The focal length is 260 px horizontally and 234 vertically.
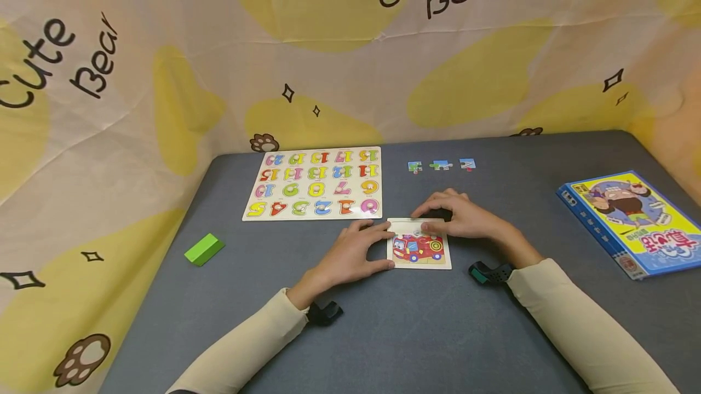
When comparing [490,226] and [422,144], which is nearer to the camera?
[490,226]

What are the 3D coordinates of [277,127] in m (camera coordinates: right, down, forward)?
(-0.185, -0.184, 0.619)

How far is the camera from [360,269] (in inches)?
15.88

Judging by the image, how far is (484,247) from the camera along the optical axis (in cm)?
45.5

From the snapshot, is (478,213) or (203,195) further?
(203,195)

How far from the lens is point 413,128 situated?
598 mm

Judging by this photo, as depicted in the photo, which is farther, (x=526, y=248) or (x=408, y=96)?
(x=408, y=96)

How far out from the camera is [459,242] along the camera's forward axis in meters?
0.468

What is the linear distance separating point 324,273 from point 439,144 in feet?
1.442

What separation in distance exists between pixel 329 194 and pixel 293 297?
26.3cm

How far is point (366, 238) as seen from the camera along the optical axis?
42.9cm

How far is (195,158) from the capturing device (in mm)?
576

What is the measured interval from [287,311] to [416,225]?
28.1cm

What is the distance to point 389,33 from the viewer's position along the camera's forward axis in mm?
426

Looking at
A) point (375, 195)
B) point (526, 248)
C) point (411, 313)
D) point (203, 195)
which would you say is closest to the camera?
point (526, 248)

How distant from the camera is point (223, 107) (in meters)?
0.578

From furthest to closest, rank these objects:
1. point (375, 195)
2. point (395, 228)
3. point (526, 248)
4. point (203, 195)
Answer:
point (203, 195) → point (375, 195) → point (395, 228) → point (526, 248)

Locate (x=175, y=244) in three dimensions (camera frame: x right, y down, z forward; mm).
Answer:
(-379, 114, 548)

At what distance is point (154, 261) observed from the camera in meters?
0.516

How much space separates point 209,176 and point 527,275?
0.703 metres

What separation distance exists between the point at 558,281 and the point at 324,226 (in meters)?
0.383

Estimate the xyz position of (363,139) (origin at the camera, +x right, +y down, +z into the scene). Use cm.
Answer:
(2.3, -15.6, 63.4)

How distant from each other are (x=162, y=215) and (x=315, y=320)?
1.222 feet
